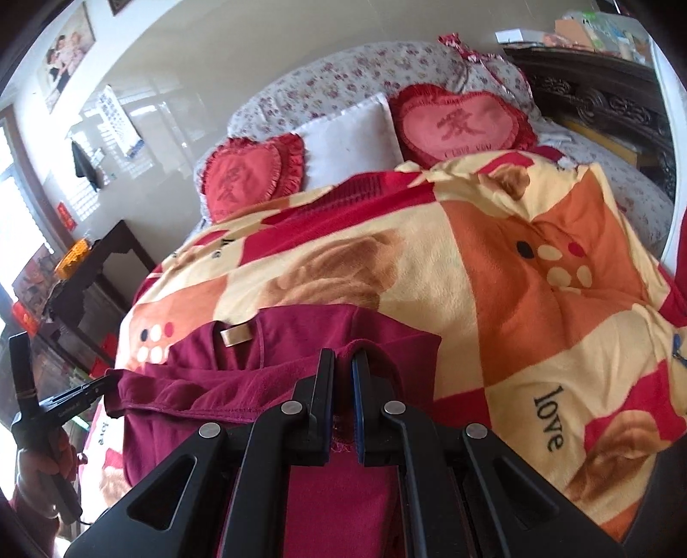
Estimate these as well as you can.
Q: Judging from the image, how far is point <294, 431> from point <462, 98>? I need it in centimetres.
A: 87.3
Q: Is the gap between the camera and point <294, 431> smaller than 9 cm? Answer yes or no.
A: yes
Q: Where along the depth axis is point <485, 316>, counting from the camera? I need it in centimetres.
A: 21.3
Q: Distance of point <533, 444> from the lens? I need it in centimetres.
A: 13.4
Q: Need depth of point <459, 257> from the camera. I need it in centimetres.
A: 24.6
